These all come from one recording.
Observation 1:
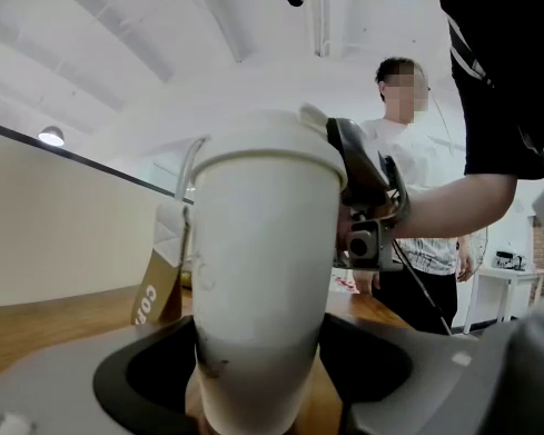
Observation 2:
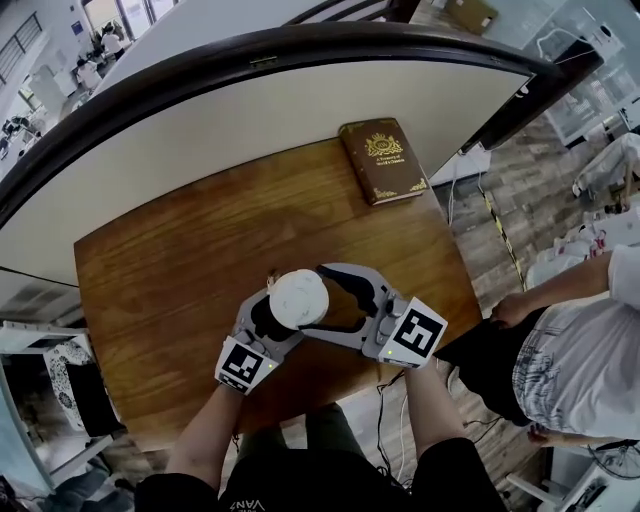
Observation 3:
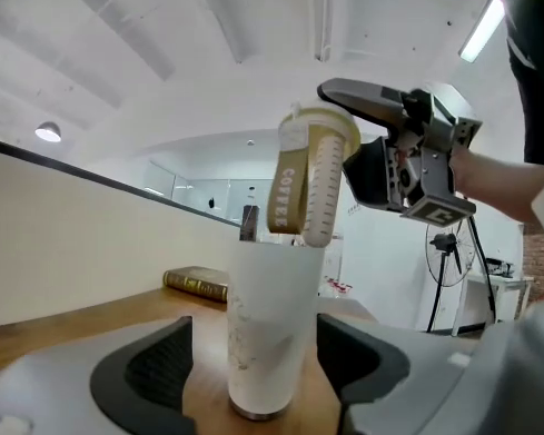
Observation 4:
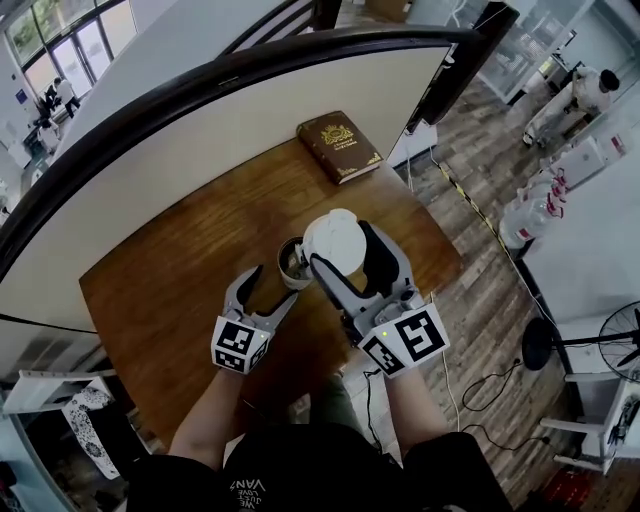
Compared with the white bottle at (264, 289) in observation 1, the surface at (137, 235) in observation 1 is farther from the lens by 29.6 centimetres.
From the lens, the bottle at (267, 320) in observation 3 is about 10.5 centimetres away.
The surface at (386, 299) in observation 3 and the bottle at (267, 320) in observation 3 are 202.2 centimetres apart.
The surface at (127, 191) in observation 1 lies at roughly 32.6 centimetres from the camera.
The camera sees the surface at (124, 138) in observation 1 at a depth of 246.2 centimetres.
